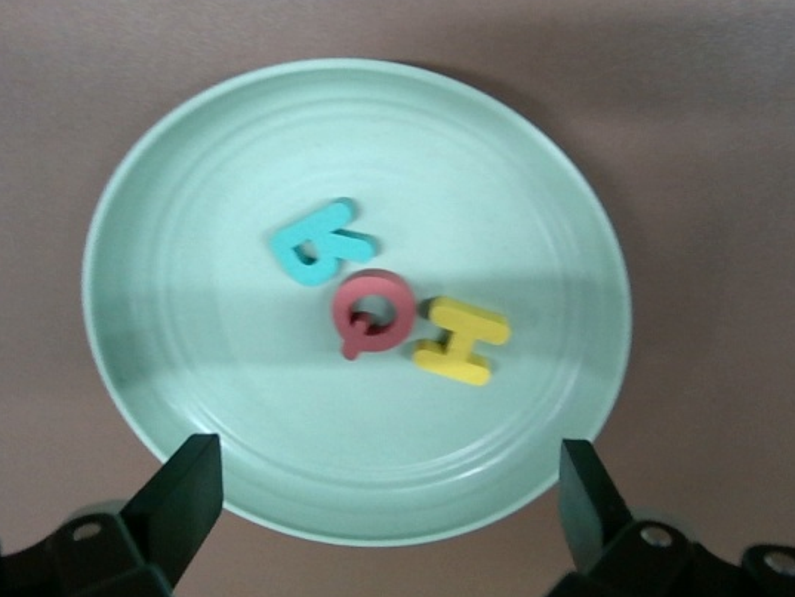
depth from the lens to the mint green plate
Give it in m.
About 0.253 m.
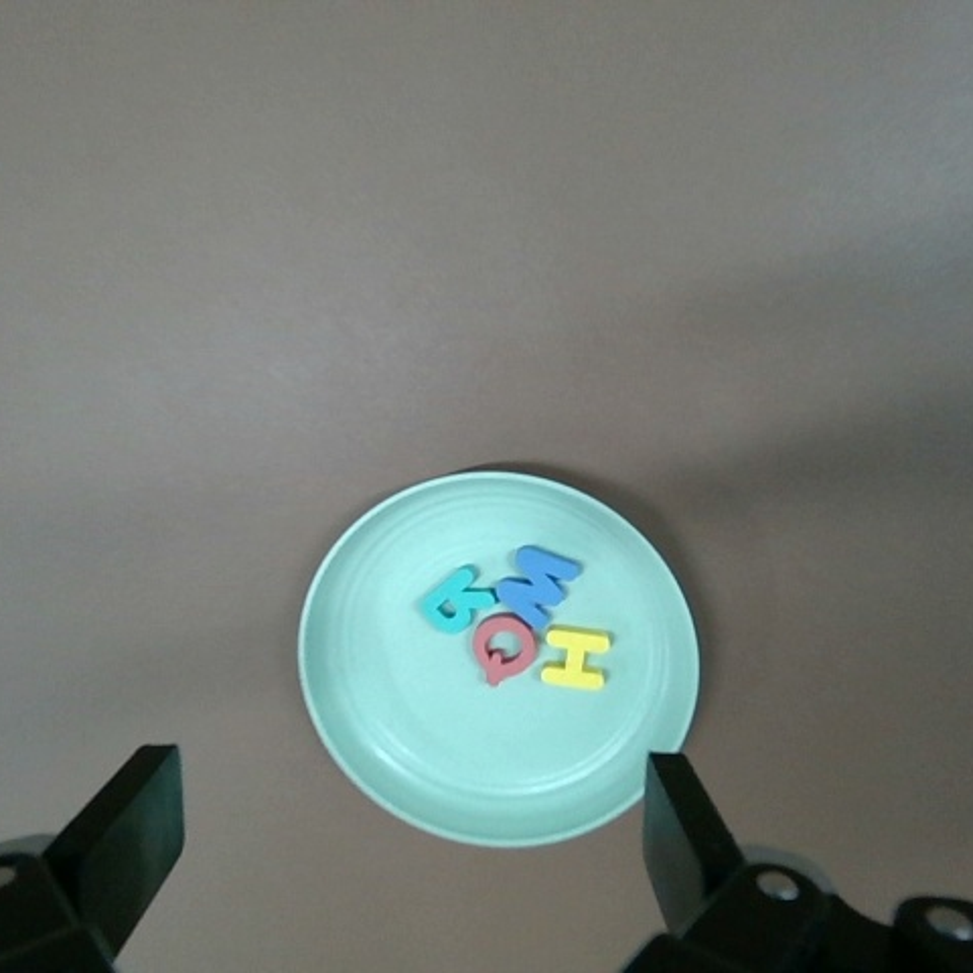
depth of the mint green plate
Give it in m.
About 0.421 m.
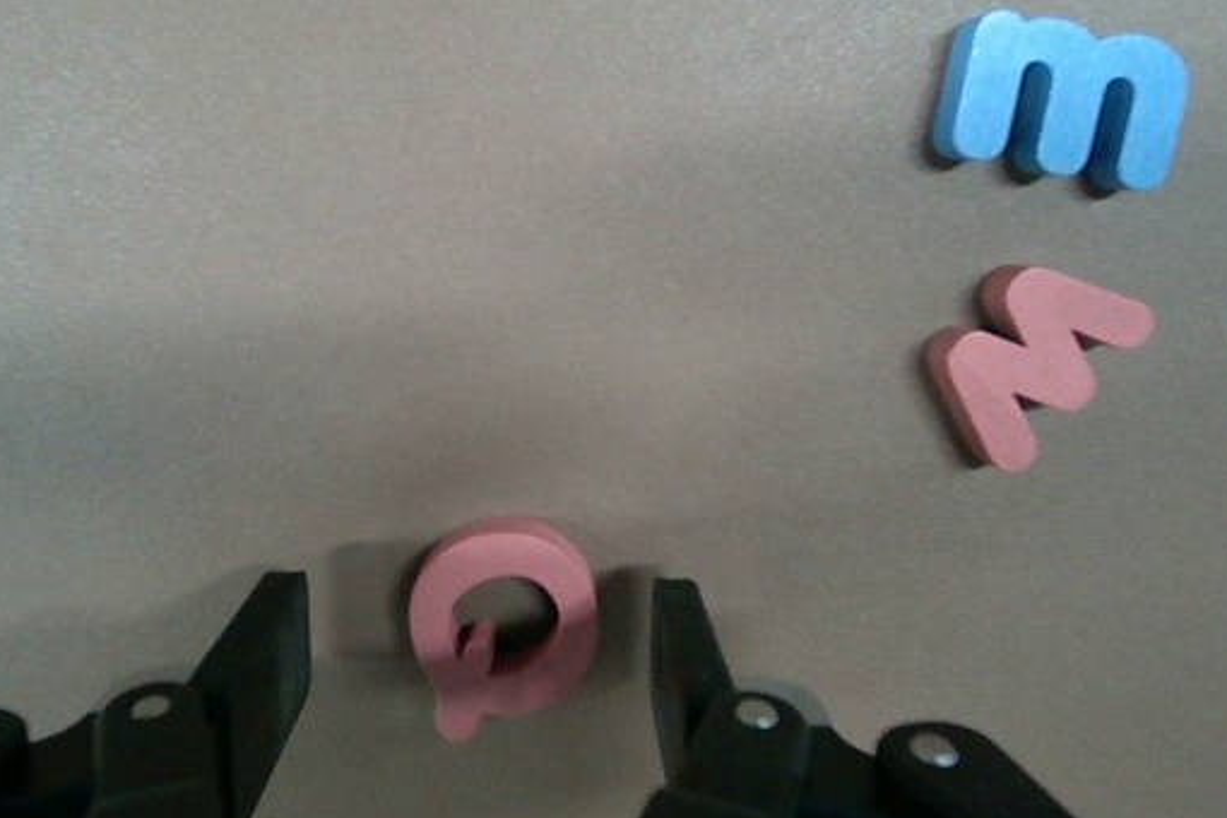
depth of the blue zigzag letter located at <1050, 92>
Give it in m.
About 0.147 m.
